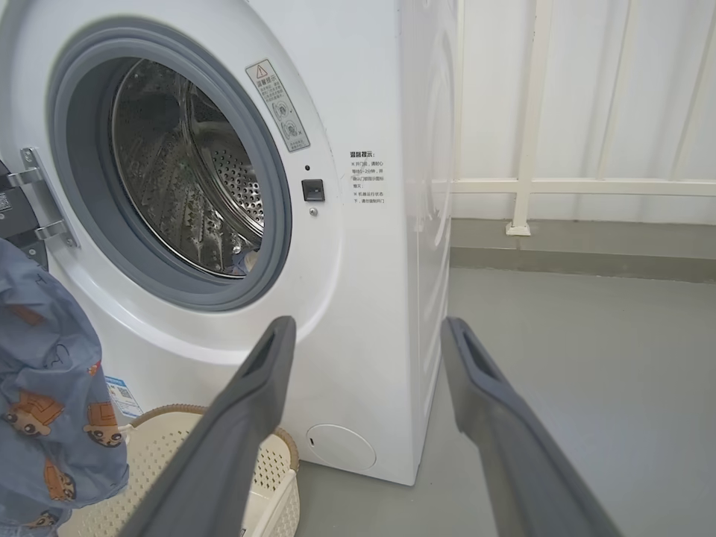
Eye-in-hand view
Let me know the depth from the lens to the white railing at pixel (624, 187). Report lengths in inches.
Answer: Roughly 36.1 in
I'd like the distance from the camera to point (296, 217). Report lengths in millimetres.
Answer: Roughly 368 mm
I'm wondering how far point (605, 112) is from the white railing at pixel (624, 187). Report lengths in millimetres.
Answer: Roughly 194 mm
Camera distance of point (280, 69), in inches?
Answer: Roughly 11.8 in
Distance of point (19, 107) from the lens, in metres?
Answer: Roughly 0.403 m
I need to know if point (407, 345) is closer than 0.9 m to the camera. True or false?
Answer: True
